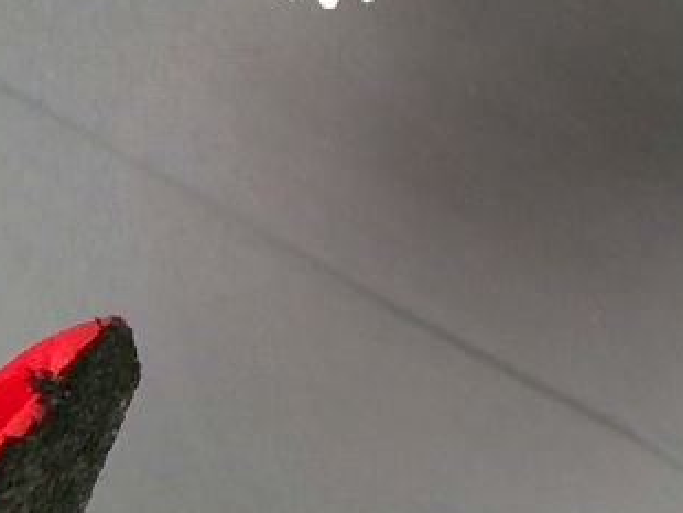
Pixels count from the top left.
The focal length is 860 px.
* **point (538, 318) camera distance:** 9 inches.
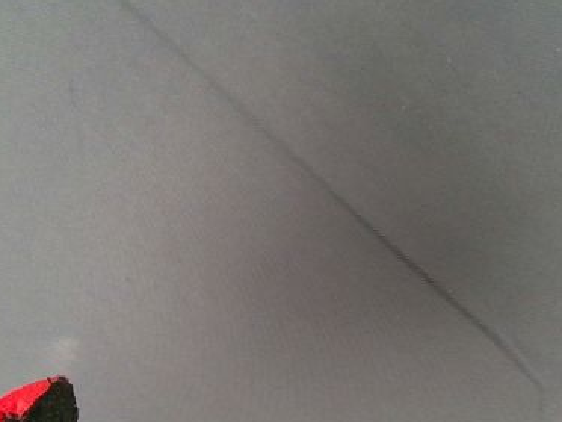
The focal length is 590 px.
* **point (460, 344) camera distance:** 9 inches.
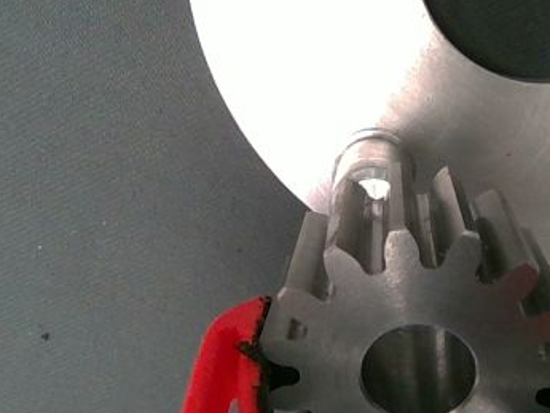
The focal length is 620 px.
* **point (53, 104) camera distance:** 5 inches.
